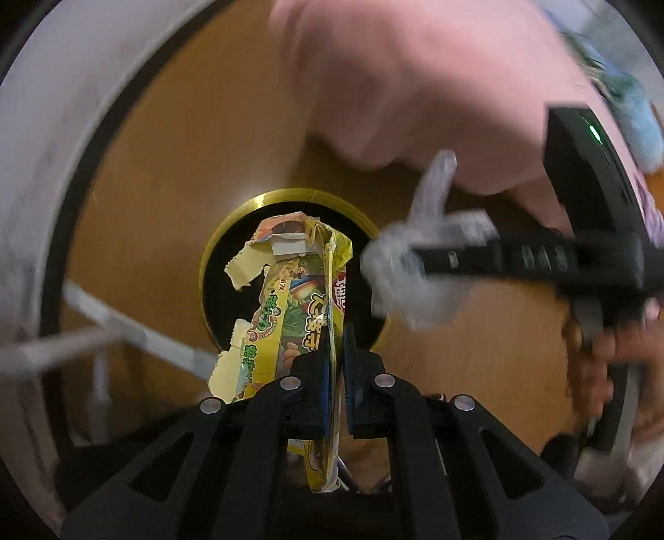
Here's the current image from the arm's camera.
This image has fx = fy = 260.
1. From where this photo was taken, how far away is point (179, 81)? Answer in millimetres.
Depth: 319 mm.
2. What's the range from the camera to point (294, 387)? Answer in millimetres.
Estimated at 73 mm.
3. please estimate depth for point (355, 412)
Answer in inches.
Depth: 2.7 in.
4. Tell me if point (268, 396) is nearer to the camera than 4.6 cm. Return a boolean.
False
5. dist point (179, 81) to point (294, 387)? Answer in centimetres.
My estimate is 54.2 cm.
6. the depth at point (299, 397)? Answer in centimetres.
Point (299, 397) sits about 7.2 cm away.
